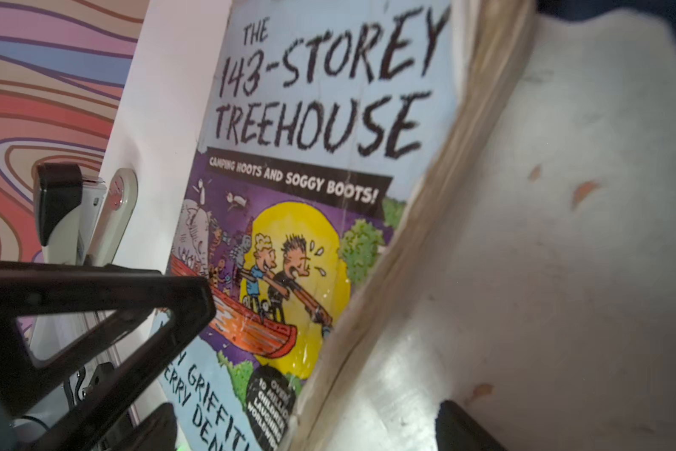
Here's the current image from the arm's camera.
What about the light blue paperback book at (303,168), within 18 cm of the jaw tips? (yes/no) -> yes
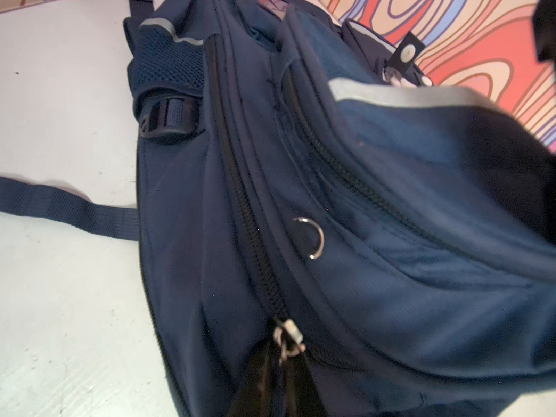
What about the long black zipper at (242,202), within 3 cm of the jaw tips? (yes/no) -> no
